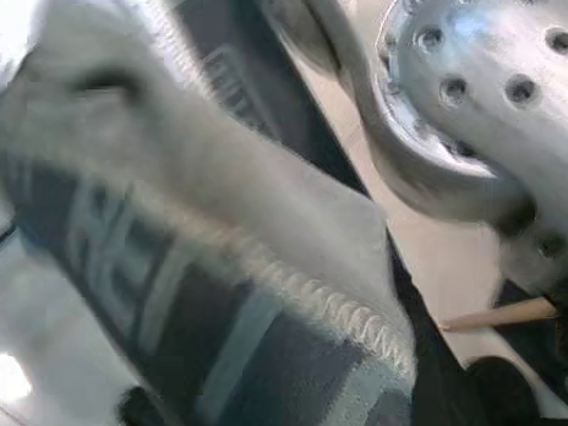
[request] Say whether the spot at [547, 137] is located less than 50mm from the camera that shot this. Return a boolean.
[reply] False
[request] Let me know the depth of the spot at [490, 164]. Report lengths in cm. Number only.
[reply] 13.0
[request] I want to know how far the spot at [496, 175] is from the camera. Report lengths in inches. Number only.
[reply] 5.1
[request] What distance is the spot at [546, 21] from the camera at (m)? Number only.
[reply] 0.121
